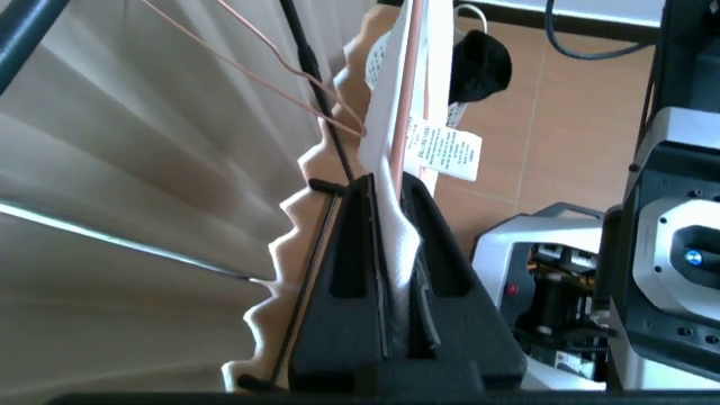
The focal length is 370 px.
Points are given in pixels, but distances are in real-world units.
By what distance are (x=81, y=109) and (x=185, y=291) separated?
1.603 feet

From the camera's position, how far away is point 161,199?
2.396 ft

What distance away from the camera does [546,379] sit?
3.227 feet

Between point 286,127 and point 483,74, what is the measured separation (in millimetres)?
635

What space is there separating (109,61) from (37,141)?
6.22 inches

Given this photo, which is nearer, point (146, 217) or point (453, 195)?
point (146, 217)

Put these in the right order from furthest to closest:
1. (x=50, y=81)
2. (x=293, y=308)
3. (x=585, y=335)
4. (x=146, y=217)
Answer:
(x=293, y=308), (x=585, y=335), (x=146, y=217), (x=50, y=81)

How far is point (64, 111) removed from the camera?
494 millimetres

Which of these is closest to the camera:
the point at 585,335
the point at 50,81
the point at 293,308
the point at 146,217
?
the point at 50,81

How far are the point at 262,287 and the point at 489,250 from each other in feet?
2.500

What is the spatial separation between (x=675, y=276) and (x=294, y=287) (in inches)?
44.08

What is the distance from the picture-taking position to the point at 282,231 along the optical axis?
53.95 inches

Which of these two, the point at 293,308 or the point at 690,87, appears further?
the point at 293,308

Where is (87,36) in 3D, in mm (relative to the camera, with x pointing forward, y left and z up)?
(500, 371, 230)

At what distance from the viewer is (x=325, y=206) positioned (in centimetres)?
142.4

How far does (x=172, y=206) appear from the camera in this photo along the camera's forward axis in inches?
30.32

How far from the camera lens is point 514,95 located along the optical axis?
58.76 inches

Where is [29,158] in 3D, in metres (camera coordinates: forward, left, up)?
(0.459, 0.413, 0.057)

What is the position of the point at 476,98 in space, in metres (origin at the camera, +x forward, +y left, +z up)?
(1.161, -0.381, 0.334)

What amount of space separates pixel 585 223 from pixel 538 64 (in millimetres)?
802

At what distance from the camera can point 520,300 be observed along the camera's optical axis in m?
1.098

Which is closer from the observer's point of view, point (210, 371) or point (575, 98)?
point (210, 371)

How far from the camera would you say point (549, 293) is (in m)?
1.066
